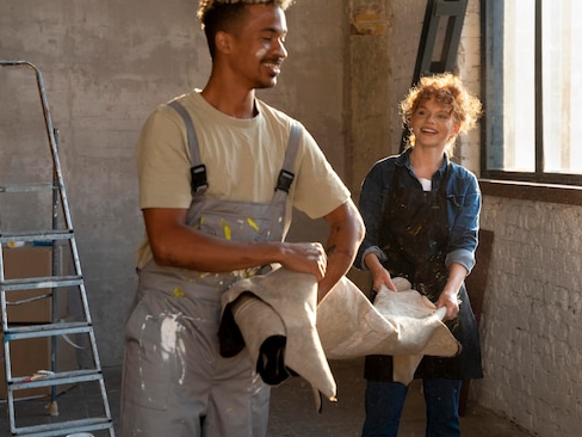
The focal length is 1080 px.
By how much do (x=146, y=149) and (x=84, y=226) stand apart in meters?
4.60

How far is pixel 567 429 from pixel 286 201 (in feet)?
8.73

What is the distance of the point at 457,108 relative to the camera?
3.89 meters

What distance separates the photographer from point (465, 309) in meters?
3.88

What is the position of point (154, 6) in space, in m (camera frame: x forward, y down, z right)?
(7.02, -1.37, -0.88)

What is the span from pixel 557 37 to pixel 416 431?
2000 mm

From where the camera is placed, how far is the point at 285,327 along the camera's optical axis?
2.33 m

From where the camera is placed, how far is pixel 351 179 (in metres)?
7.31

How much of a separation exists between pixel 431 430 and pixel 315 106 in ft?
12.6

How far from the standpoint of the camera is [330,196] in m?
2.70

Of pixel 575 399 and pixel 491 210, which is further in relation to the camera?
pixel 491 210

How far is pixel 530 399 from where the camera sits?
519 centimetres

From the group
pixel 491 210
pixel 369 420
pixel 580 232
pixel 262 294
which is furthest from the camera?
pixel 491 210

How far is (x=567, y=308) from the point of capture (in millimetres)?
4795

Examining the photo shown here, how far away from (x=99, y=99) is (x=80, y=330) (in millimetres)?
2208

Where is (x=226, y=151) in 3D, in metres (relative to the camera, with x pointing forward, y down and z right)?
(2.51, -0.16, -0.15)

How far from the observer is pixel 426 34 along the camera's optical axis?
18.6 feet

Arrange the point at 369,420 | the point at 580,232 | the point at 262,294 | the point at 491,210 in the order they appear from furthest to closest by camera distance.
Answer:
1. the point at 491,210
2. the point at 580,232
3. the point at 369,420
4. the point at 262,294

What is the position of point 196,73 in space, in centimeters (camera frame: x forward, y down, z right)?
(711, -95, -62)

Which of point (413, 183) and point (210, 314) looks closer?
point (210, 314)

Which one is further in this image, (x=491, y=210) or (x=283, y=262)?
(x=491, y=210)

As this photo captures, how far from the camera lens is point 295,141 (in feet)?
8.66

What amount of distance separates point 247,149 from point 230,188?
0.32ft
